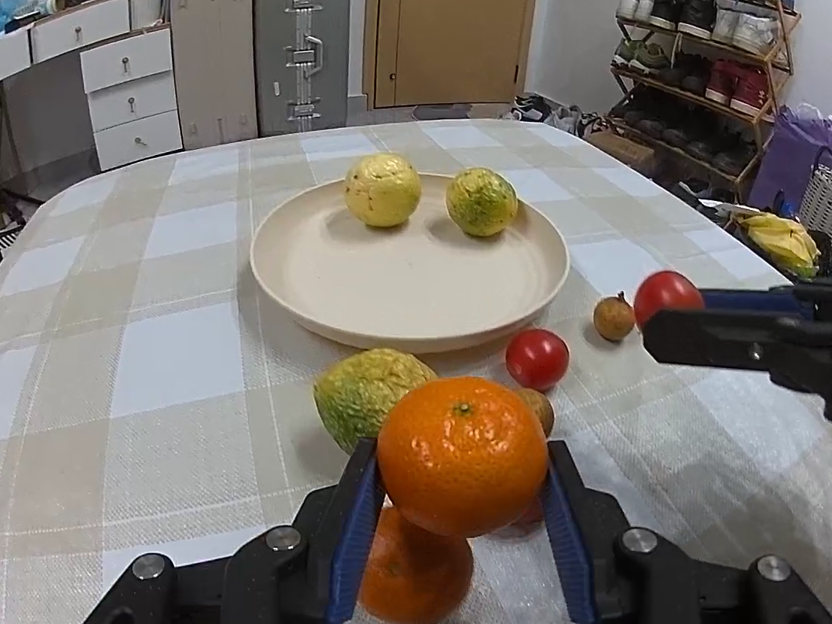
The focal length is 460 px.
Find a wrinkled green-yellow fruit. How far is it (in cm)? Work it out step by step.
Location: (362, 386)
Endpoints: (325, 428), (402, 352)
Size in pixels = sqrt((402 - 325)**2 + (428 - 352)**2) = 108 px
True size ~ 4.1 cm
Depth = focal length * true size / size in pixels = 460 * 4.1 / 108 = 17.5 cm
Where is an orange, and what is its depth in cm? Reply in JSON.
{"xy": [463, 455], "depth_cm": 9.6}
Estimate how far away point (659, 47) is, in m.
1.409
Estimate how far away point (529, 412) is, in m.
0.108
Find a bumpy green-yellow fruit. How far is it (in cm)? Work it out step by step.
Location: (479, 199)
Endpoints: (455, 176), (506, 226)
Size in pixels = sqrt((506 - 455)**2 + (226 - 176)**2) = 71 px
True size ~ 4.9 cm
Depth = focal length * true size / size in pixels = 460 * 4.9 / 71 = 31.7 cm
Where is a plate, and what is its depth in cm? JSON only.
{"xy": [417, 288], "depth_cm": 27.6}
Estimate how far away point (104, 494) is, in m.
0.148
